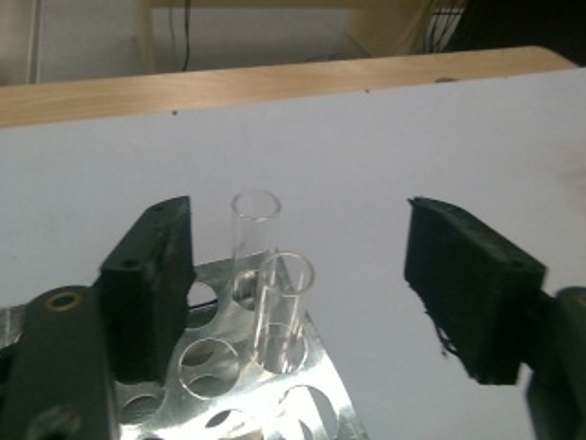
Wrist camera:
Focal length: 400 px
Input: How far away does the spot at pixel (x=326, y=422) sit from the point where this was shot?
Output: 0.121 meters.
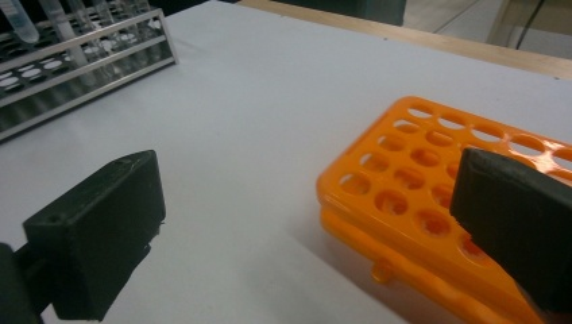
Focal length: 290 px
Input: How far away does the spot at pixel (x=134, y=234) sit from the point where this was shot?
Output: 0.072 meters.
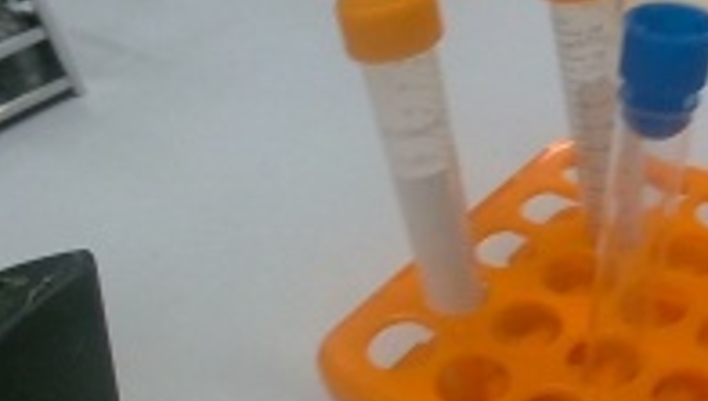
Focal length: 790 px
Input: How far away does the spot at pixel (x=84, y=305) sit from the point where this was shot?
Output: 0.081 meters.
